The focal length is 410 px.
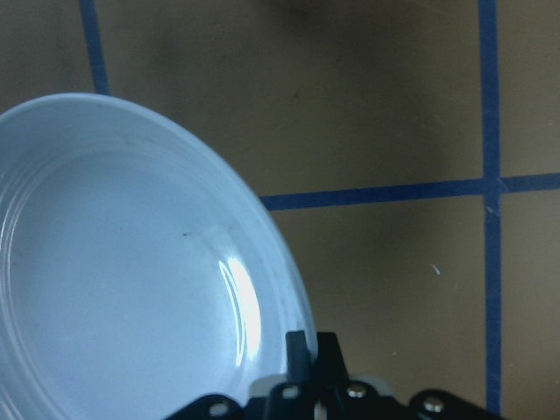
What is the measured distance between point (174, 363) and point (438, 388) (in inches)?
7.46

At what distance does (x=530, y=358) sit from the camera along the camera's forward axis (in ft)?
0.872

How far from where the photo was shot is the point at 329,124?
9.95 inches

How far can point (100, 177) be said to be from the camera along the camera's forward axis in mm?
167

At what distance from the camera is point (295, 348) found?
0.142 metres

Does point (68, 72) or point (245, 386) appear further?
point (68, 72)

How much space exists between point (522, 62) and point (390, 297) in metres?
0.161

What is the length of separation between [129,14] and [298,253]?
0.185 m

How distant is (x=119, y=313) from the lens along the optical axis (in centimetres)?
17.7

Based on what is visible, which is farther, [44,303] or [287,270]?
[44,303]

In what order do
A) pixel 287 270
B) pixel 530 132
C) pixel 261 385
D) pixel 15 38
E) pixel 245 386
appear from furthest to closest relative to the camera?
pixel 15 38
pixel 530 132
pixel 245 386
pixel 287 270
pixel 261 385

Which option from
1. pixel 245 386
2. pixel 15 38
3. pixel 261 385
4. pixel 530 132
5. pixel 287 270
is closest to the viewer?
pixel 261 385

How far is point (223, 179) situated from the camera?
15.5 centimetres

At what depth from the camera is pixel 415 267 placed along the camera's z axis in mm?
263

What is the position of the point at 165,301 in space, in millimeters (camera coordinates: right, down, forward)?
(-48, 38, 172)

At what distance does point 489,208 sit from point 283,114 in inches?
5.46

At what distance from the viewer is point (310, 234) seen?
267mm

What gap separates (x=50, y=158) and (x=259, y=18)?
0.485 feet

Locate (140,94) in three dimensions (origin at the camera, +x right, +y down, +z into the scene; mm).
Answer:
(-90, -74, 265)

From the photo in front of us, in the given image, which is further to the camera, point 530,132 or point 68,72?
point 68,72

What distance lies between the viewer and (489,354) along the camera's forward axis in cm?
26.7

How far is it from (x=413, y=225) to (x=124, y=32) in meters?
0.219

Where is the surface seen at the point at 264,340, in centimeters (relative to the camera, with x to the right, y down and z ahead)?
(-0.6, 5.3, 16.7)
